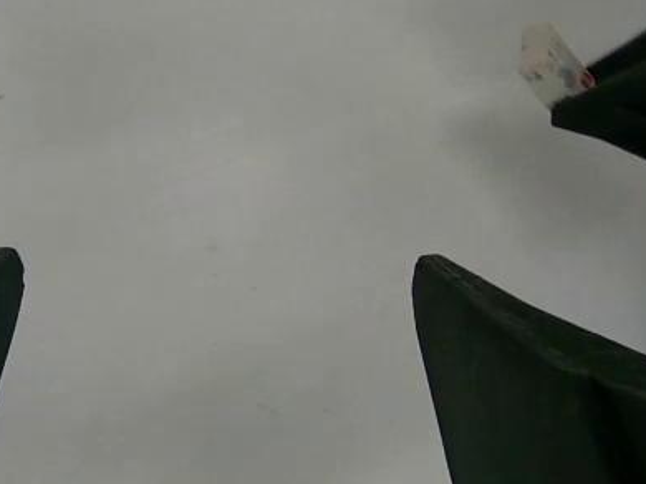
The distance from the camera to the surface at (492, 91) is 19.6 inches.
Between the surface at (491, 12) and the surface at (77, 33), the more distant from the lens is the surface at (491, 12).
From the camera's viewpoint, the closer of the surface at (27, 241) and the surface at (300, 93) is the surface at (27, 241).
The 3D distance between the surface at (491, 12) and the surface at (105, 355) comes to 14.9 inches.
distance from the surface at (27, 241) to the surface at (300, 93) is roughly 7.6 inches
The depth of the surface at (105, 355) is 13.7 inches.
